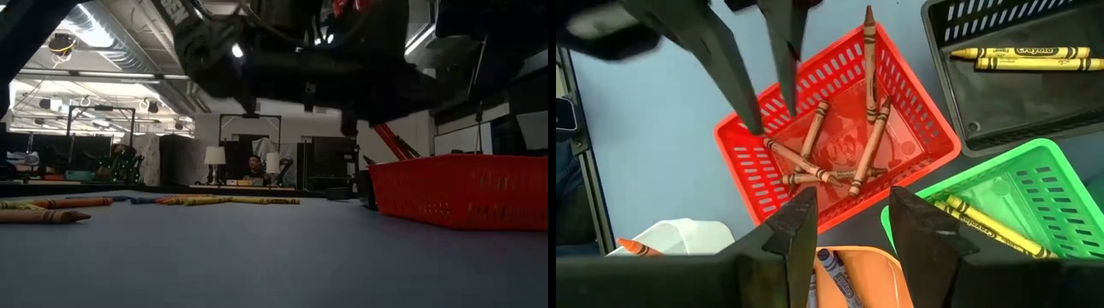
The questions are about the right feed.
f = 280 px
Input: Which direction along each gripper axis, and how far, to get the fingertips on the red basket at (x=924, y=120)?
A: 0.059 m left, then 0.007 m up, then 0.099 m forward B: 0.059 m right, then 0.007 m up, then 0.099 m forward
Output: B
